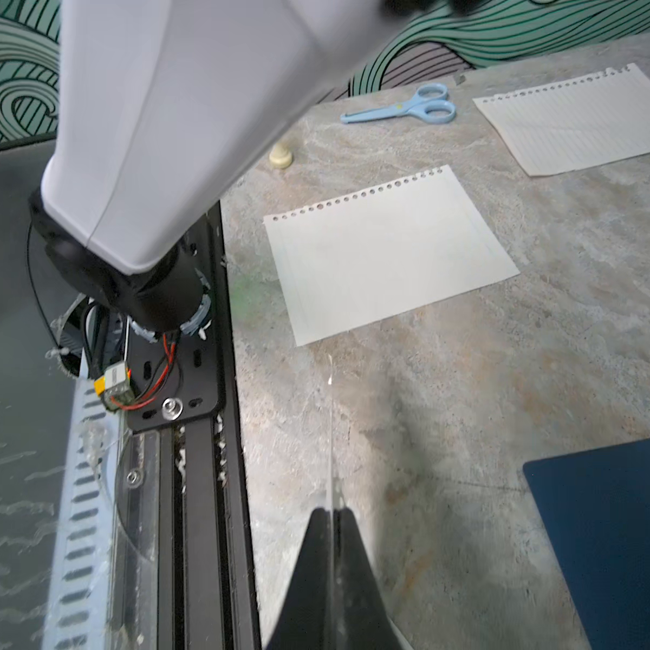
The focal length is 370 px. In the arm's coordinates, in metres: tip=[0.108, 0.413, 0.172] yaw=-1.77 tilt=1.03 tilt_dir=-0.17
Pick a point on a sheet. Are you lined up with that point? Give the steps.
Sheet: at (331, 429)
Where the gripper would land, going straight down: (335, 555)
Error right in the image ≈ -0.002 m
Error up in the image ≈ 0.077 m
Image right, in the arm's axes = (cos(yaw), sin(yaw)) = (cos(-1.77), sin(-1.77)) = (-0.198, -0.980)
Image up, in the arm's axes = (-sin(yaw), cos(yaw)) = (0.980, -0.198)
Move = error right × image right + error up × image up = -0.002 × (-0.198, -0.980) + 0.077 × (0.980, -0.198) = (0.076, -0.013) m
Goal = tip + move = (0.108, 0.413) + (0.076, -0.013) = (0.184, 0.400) m
Distance to move = √(0.076² + (-0.013)²) = 0.077 m
Lined up (within 0.02 m)? 0.077 ≥ 0.02, so no
